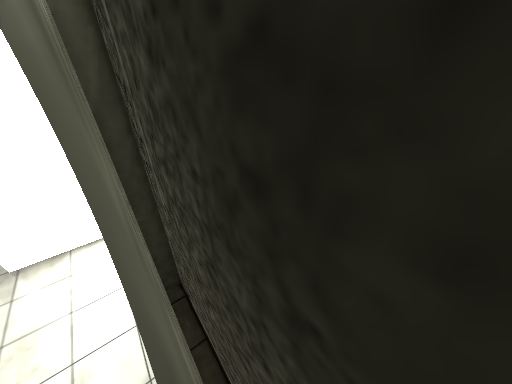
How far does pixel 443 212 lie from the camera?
97 mm

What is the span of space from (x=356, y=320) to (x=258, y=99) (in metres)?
0.203

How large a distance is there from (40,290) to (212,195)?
80.73 inches

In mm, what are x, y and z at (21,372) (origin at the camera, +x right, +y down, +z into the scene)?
(-1300, 1001, 1123)

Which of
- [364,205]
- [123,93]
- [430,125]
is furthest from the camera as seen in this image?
[123,93]

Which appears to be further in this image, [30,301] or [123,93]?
[30,301]

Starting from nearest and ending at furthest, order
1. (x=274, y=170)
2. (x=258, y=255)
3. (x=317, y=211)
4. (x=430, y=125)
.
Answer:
1. (x=430, y=125)
2. (x=317, y=211)
3. (x=274, y=170)
4. (x=258, y=255)

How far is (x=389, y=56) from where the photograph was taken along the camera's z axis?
3.69 inches

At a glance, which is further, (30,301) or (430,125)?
(30,301)

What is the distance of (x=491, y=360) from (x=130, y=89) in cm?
84.5

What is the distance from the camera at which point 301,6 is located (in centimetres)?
11.9

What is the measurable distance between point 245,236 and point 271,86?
0.663 ft

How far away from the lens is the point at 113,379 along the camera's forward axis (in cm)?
110.7

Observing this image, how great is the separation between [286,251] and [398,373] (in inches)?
4.82

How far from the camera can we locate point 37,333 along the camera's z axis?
127.9 cm

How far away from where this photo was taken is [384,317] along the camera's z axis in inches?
5.68

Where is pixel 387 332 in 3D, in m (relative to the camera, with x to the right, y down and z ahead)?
(0.095, 0.102, 0.147)

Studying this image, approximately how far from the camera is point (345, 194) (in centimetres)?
13.7

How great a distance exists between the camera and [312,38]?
12.0cm

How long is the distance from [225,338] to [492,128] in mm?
902

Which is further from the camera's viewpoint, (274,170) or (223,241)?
(223,241)

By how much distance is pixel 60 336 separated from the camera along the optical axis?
126.8 cm

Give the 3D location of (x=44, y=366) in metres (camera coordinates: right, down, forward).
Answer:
(-1.197, 0.987, 1.147)
